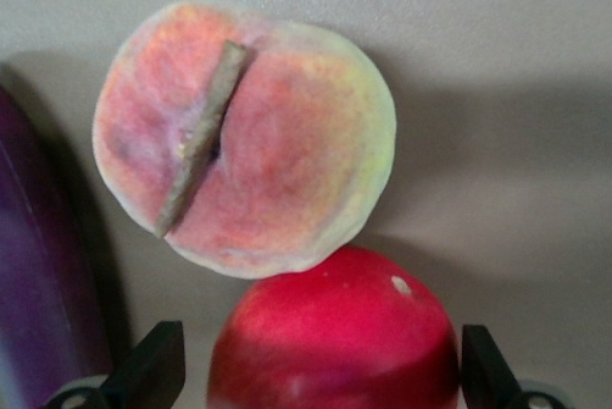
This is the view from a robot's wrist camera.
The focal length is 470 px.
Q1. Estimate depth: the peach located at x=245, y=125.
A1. 11.3 cm

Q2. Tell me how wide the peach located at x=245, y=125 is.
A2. 8.3 cm

